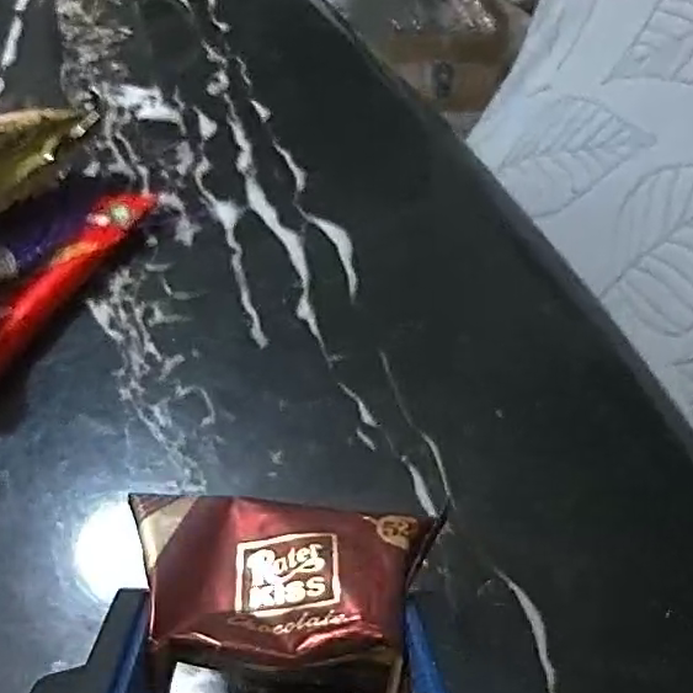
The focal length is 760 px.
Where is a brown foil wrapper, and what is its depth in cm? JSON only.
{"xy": [257, 588], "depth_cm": 11.5}
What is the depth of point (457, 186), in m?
0.247
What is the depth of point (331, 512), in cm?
12.5
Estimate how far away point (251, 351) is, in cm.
20.2
